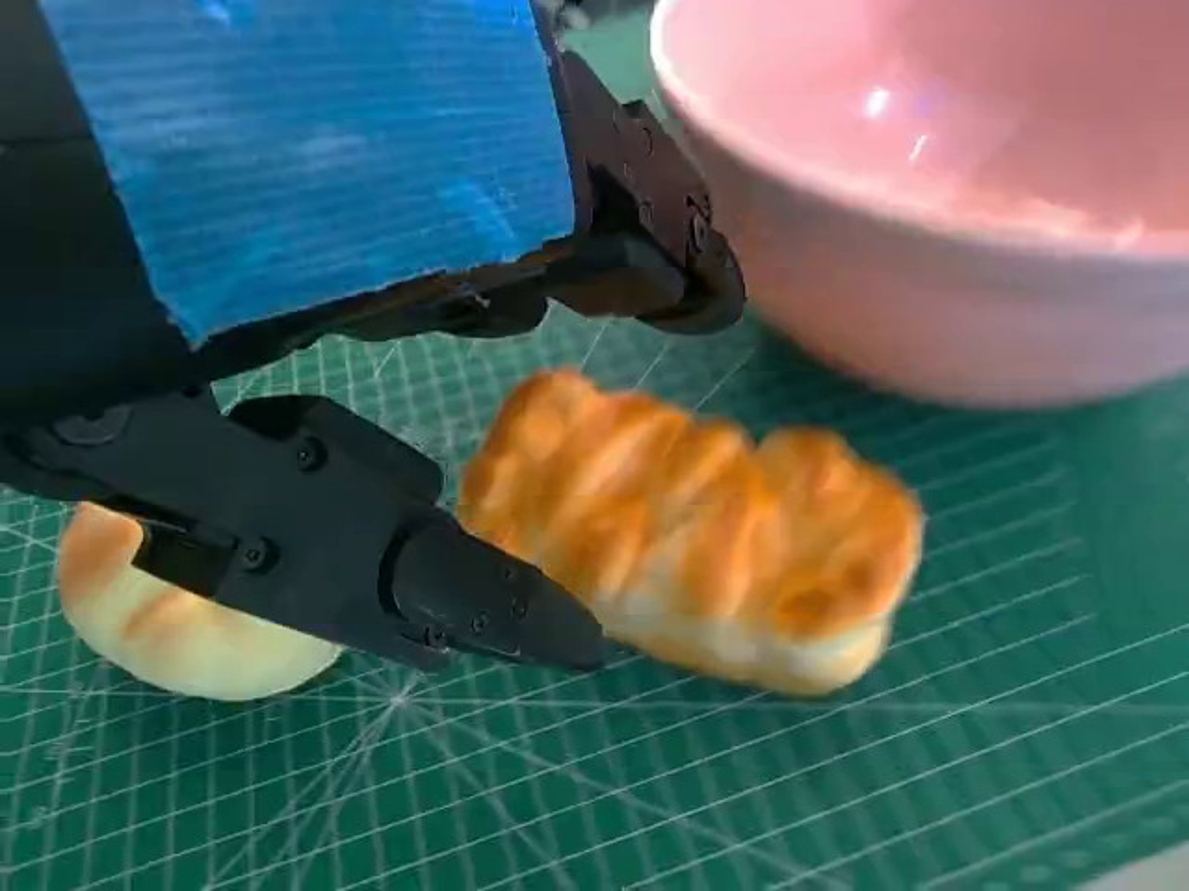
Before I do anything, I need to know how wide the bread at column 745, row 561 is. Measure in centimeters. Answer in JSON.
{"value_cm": 6.3}
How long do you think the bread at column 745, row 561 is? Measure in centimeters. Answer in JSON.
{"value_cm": 11.5}
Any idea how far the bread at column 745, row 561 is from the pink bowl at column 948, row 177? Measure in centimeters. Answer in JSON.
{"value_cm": 19.3}
